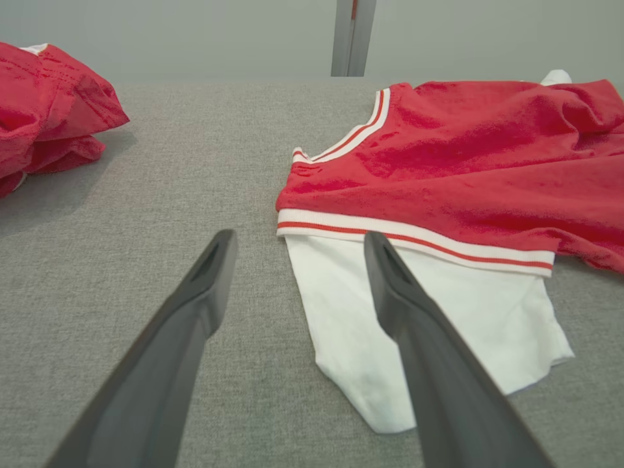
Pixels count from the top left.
**Question:** Quick one: depth of the surface at 550,234?
(A) 408 millimeters
(B) 198 millimeters
(C) 138 millimeters
(D) 284 millimeters
**Answer:** (B)

**Question:** distance from camera to the surface at 216,282?
(A) 54 millimeters
(B) 81 millimeters
**Answer:** (B)

**Question:** Tell me how far it is between the surface at 539,138 and the surface at 216,282.
(A) 273 millimeters
(B) 148 millimeters
**Answer:** (A)

**Question:** Roughly how far is the surface at 519,303 from the surface at 385,67 in the actual scene?
(A) 680 millimeters
(B) 1314 millimeters
(C) 2538 millimeters
**Answer:** (A)

**Question:** The surface at 195,79 closer than the surface at 254,98?
(A) No
(B) Yes
**Answer:** (A)

**Question:** Depth to the surface at 519,303, please.
(A) 179 millimeters
(B) 270 millimeters
(C) 409 millimeters
(D) 619 millimeters
**Answer:** (A)

